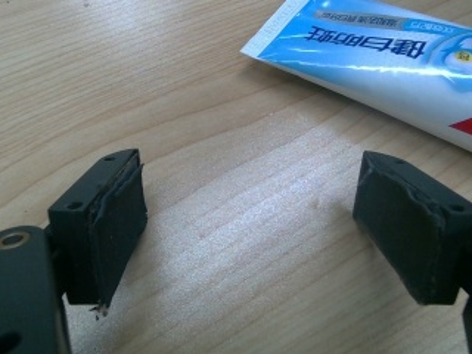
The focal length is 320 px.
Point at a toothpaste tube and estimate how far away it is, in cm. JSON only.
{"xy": [427, 67], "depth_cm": 10.5}
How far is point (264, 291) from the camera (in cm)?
9.7
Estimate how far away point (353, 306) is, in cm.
9.6
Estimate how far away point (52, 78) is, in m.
0.13
